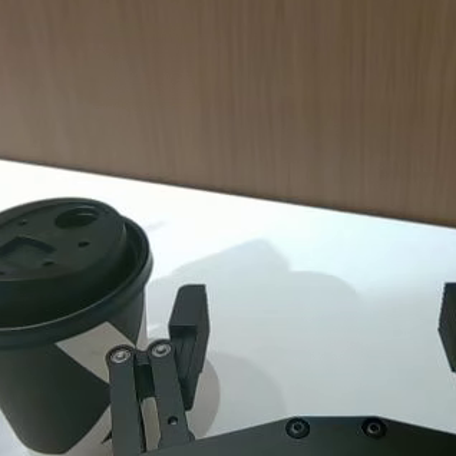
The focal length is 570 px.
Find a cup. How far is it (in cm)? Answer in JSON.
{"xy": [36, 290], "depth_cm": 20.4}
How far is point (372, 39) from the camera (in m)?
0.390
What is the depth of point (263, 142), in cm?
46.1
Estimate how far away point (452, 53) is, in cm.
37.6
